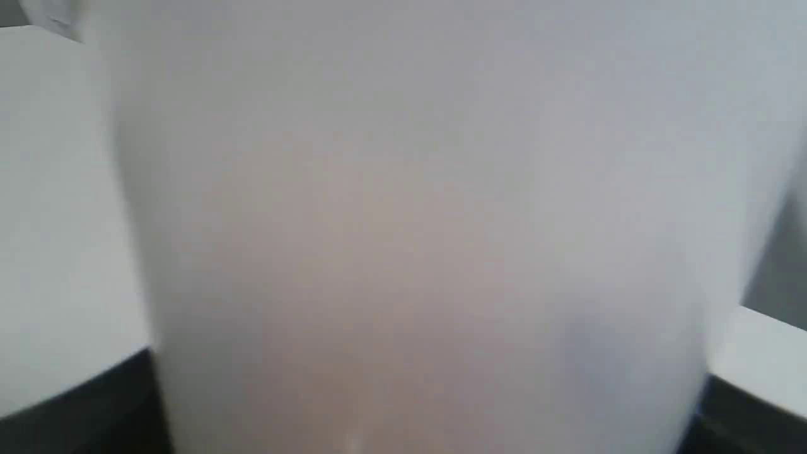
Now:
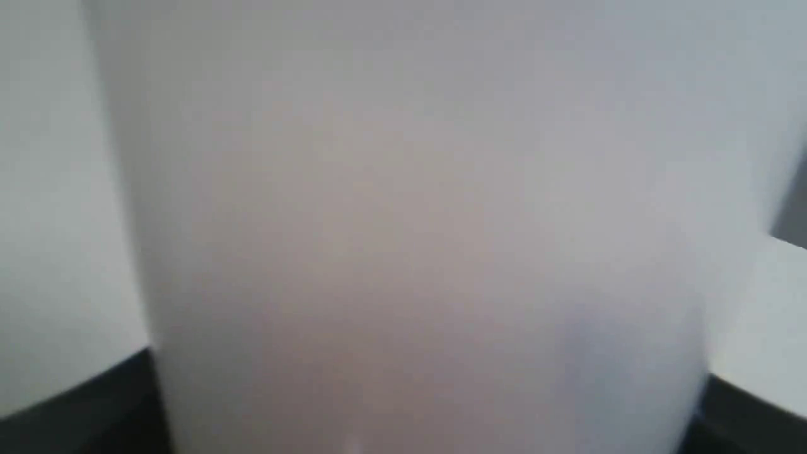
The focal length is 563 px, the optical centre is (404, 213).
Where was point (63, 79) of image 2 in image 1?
[54, 160]
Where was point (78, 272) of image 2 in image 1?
[78, 366]
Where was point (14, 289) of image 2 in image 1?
[22, 387]
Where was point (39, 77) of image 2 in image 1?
[31, 160]
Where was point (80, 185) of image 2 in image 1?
[75, 274]
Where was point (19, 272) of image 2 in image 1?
[26, 369]
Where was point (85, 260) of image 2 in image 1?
[84, 353]
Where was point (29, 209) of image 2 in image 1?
[31, 303]
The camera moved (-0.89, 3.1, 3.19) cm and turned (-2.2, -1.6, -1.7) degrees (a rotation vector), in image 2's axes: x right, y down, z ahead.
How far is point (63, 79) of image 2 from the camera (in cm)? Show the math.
Same point in image 1: (54, 160)
Lens distortion: small
With the camera's turn undone = (54, 160) rotated by (2.2, 1.6, 1.7) degrees = (76, 129)
Disparity in y = 129 - 79 = 50 px
Pixels from centre = 129 - 213 = -84 px
Depth = (focal length × move down - pixels from centre × move ahead) / disparity = (563 × 3.1 - (-84) × 3.19) / 50 = (1745.3 - (-267.96)) / 50 = 2013.26 / 50 = 40.3 cm
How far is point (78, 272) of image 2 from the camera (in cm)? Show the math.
Same point in image 1: (78, 366)
Lens distortion: small
With the camera's turn undone = (78, 366) rotated by (2.2, 1.6, 1.7) degrees = (98, 332)
Disparity in y = 332 - 272 = 60 px
Pixels from centre = 332 - 213 = 119 px
Depth = (focal length × move down - pixels from centre × move ahead) / disparity = (563 × 3.1 - 119 × 3.19) / 60 = (1745.3 - 379.61) / 60 = 1365.69 / 60 = 22.8 cm
